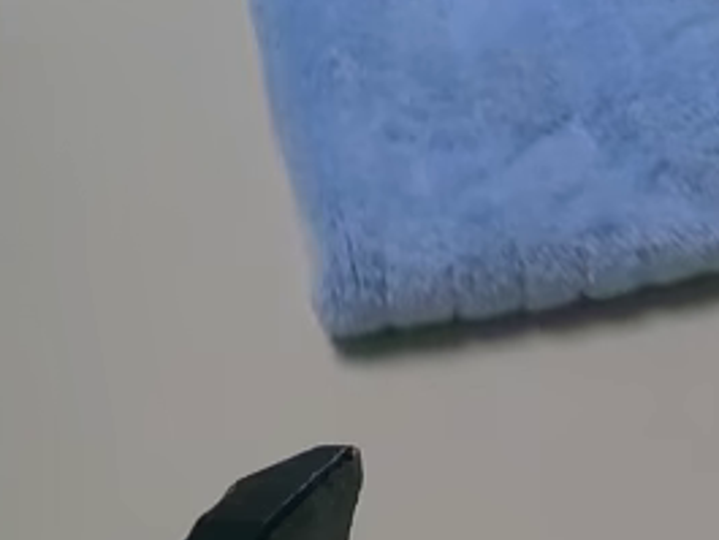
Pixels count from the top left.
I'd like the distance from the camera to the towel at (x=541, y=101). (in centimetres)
23.4 centimetres
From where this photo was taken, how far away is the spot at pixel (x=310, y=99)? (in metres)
0.236 metres
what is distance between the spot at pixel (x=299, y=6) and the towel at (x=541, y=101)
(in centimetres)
6.2 centimetres
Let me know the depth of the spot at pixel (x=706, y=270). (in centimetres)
20.6 centimetres
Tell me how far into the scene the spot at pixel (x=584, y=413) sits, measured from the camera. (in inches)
7.3 inches
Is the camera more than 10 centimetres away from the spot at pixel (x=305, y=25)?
yep
